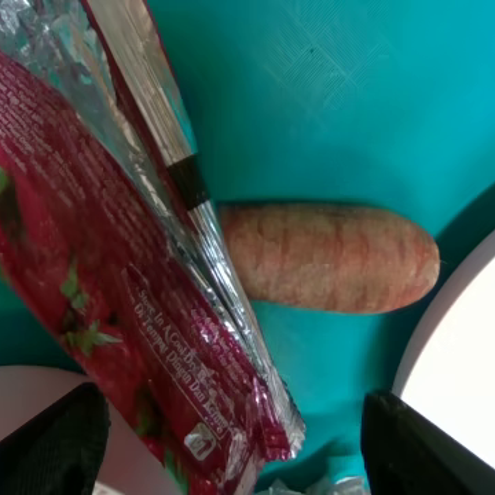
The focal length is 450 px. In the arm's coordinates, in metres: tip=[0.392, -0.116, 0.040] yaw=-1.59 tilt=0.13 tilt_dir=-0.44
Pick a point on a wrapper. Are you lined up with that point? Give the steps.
Wrapper: pixel (13, 91)
Spot straight below the gripper: (232, 406)
Gap right in the image ~ -0.039 m
Gap up in the image ~ 0.063 m
Image right, in the arm's axes = (cos(yaw), sin(yaw)) = (cos(-1.59), sin(-1.59)) = (-0.019, -1.000)
Image up, in the arm's axes = (-sin(yaw), cos(yaw)) = (1.000, -0.019)
Move = gap right * image right + gap up * image up = -0.039 * (-0.019, -1.000) + 0.063 * (1.000, -0.019) = (0.064, 0.038) m
Goal = tip + move = (0.392, -0.116) + (0.064, 0.038) = (0.456, -0.078) m
Distance to move = sqrt(0.064**2 + 0.038**2) = 0.074 m
Lined up (within 0.02 m)? 0.074 >= 0.02, so no
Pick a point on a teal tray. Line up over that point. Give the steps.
Teal tray: pixel (420, 107)
Spot straight below the gripper: (232, 406)
Gap right in the image ~ 0.051 m
Gap up in the image ~ 0.060 m
Image right, in the arm's axes = (cos(yaw), sin(yaw)) = (cos(-1.59), sin(-1.59)) = (-0.019, -1.000)
Image up, in the arm's axes = (-sin(yaw), cos(yaw)) = (1.000, -0.019)
Move = gap right * image right + gap up * image up = 0.051 * (-0.019, -1.000) + 0.060 * (1.000, -0.019) = (0.059, -0.052) m
Goal = tip + move = (0.392, -0.116) + (0.059, -0.052) = (0.451, -0.168) m
Distance to move = sqrt(0.059**2 + (-0.052)**2) = 0.079 m
Lined up before moving (within 0.02 m)? 0.079 >= 0.02, so no
